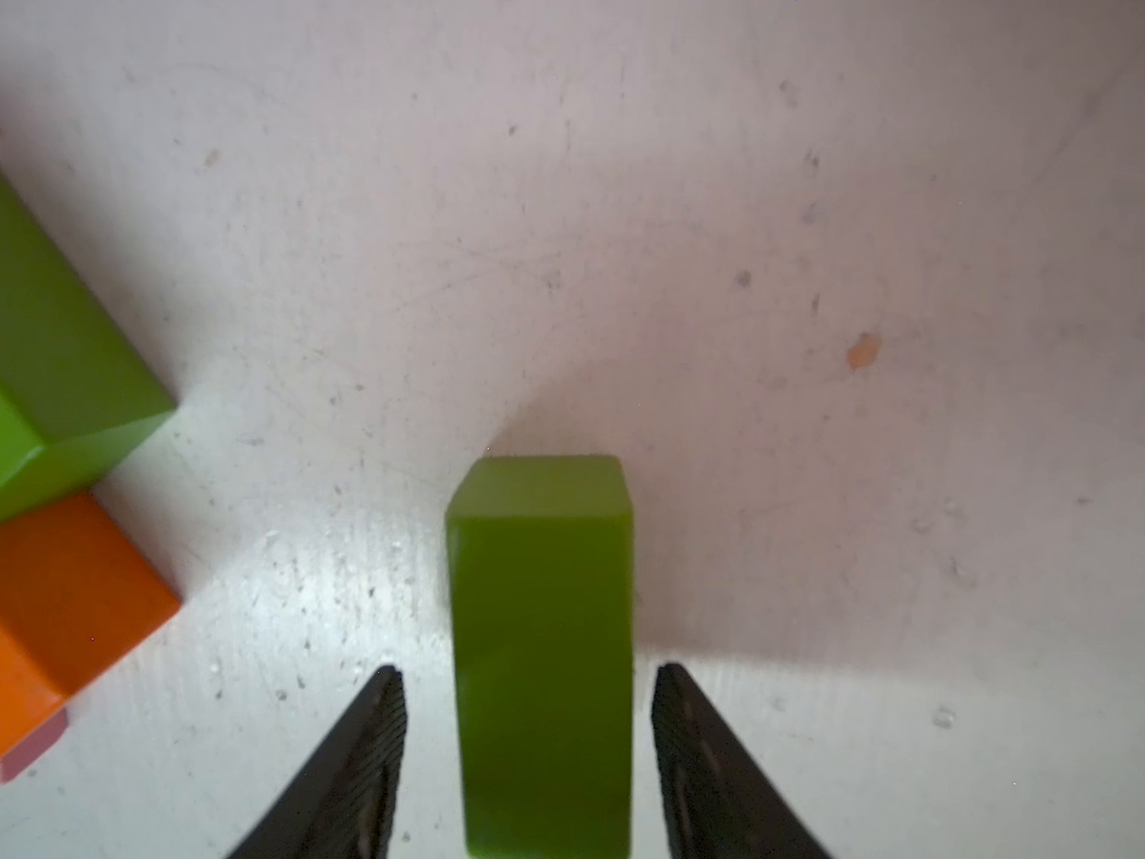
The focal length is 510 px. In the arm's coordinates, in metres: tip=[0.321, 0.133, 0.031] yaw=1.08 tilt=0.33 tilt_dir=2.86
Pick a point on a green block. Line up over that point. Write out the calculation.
Green block: at (541, 524)
Spot straight below the gripper: (537, 693)
Gap right in the image ≈ 0.001 m
Gap up in the image ≈ 0.034 m
Image right, in the arm's axes = (cos(yaw), sin(yaw)) = (cos(1.08), sin(1.08)) = (0.471, 0.882)
Image up, in the arm's axes = (-sin(yaw), cos(yaw)) = (-0.882, 0.471)
Move = gap right × image right + gap up × image up = 0.001 × (0.471, 0.882) + 0.034 × (-0.882, 0.471) = (-0.030, 0.017) m
Goal = tip + move = (0.321, 0.133) + (-0.030, 0.017) = (0.291, 0.150) m
Distance to move = √((-0.030)² + 0.017²) = 0.034 m
Lined up before moving (within 0.02 m)? 0.034 ≥ 0.02, so no
